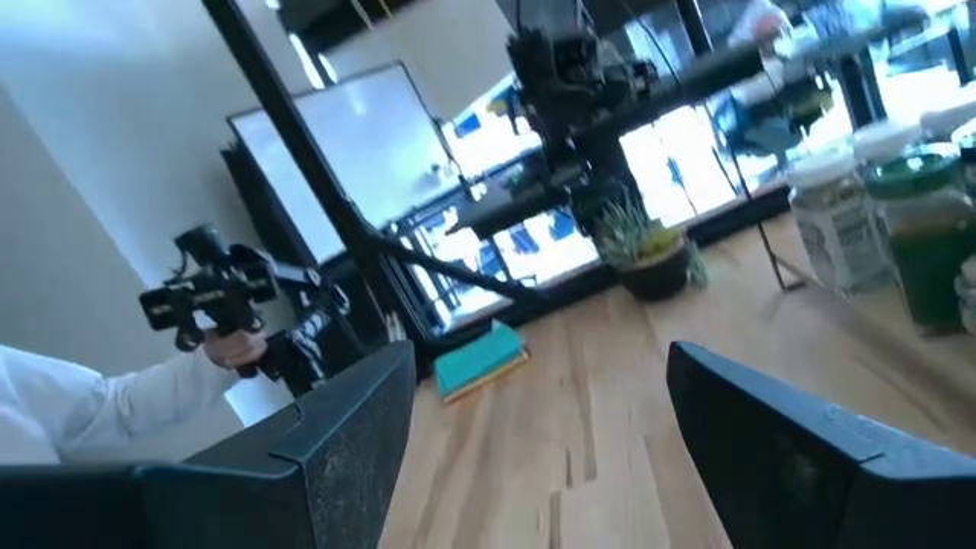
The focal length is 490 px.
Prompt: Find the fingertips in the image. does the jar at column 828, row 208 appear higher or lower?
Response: Higher

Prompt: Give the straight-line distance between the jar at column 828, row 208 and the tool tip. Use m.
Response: 0.348 metres

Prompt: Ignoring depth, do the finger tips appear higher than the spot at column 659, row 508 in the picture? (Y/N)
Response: Y

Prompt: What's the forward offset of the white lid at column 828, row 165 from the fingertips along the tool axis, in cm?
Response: 25.9 centimetres

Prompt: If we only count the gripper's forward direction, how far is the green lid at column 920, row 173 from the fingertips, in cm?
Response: 17.6 centimetres

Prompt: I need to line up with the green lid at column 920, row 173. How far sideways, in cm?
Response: Right: 22.2 centimetres

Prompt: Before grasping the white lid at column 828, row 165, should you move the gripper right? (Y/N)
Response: Y

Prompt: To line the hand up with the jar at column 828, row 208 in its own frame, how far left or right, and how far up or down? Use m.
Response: Right: 0.232 metres, down: 0.024 metres

